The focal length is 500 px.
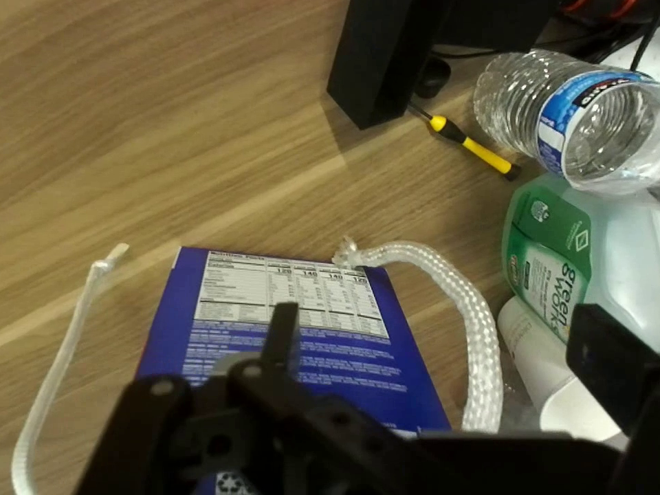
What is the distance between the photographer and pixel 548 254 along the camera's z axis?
349mm

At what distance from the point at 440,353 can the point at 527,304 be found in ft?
0.352

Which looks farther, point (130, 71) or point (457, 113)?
point (457, 113)

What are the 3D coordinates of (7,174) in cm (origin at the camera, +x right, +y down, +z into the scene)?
(-21.5, -4.9, 34.3)

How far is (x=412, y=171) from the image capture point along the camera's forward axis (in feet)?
1.264

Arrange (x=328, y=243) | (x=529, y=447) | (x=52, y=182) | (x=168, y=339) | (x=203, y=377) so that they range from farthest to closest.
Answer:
(x=328, y=243), (x=52, y=182), (x=168, y=339), (x=203, y=377), (x=529, y=447)

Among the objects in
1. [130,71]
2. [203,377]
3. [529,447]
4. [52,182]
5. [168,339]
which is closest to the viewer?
[529,447]

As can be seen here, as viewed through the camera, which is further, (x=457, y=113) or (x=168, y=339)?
(x=457, y=113)

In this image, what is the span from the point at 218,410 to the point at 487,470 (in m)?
0.057

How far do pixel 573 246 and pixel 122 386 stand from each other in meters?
0.372

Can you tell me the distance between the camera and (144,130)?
1.124ft

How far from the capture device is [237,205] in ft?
1.235

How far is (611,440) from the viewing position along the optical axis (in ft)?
1.304

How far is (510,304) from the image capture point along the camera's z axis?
444 millimetres

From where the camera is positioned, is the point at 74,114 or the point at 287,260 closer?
the point at 74,114

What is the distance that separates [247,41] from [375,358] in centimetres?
21.6

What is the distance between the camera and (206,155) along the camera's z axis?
0.356 m

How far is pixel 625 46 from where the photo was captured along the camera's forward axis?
35.3 cm

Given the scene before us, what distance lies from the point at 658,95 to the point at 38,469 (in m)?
0.547

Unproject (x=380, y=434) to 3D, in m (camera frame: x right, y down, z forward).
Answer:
(0.009, 0.033, 0.087)

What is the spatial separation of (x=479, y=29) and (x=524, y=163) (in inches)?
5.30

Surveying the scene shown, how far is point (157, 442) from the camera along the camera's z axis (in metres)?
0.091

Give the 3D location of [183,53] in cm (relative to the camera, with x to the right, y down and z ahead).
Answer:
(-9.3, -12.4, 32.5)
